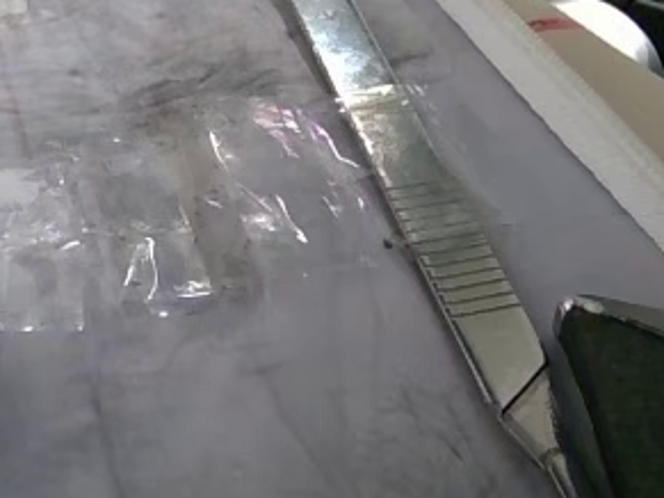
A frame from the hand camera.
> Please determine how far apart the point at x=521, y=448 and the flat silvery handle seen at x=411, y=215 are.
1) 3.3cm 2) 9.2cm 3) 2.0cm 4) 5.5cm
1)
> So how far is the point at x=281, y=410 from the point at x=594, y=151?
1) 11.8cm 2) 8.2cm 3) 5.7cm
3)
> The point at x=281, y=410 vs the point at x=318, y=46, which is nearer the lens?
1) the point at x=281, y=410 2) the point at x=318, y=46
1)
> Depth of the flat silvery handle seen at x=411, y=215 from the viewer?
1) 22.4cm 2) 11.8cm
2)
